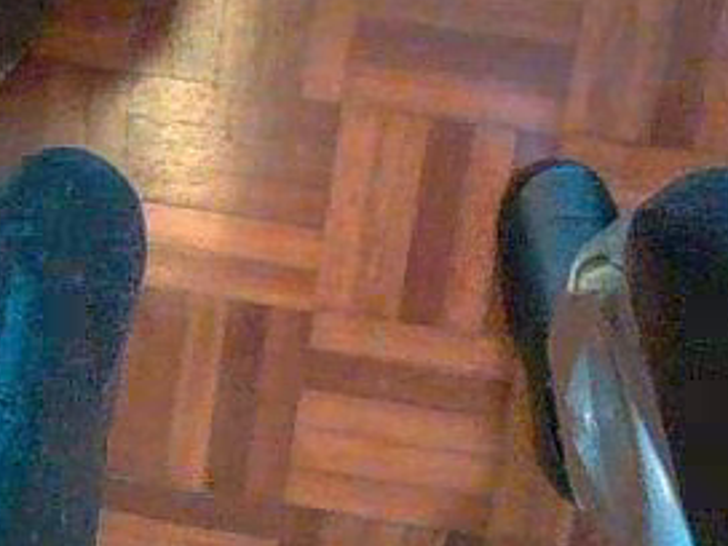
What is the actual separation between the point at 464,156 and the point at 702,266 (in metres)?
0.552

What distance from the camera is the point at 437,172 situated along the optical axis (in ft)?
2.106

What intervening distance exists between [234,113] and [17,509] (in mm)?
586

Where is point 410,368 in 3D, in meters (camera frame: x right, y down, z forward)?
(0.027, 0.057, 0.668)

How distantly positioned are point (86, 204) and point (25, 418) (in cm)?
3.0

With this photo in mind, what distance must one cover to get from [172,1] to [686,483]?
0.569 m

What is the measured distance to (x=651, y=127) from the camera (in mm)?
634

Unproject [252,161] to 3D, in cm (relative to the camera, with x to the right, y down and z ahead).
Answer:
(-6.7, -6.6, 64.3)

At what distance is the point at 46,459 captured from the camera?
0.067 metres

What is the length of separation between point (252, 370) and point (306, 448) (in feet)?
0.192

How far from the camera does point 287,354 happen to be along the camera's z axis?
66.9 cm

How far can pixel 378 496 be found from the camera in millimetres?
686

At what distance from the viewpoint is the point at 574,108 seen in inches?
24.88

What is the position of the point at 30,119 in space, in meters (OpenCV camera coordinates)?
(-0.201, -0.092, 0.639)

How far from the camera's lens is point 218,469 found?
68.4cm

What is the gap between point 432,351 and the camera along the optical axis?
666mm

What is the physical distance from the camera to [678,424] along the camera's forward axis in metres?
0.101

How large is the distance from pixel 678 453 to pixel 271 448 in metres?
0.593
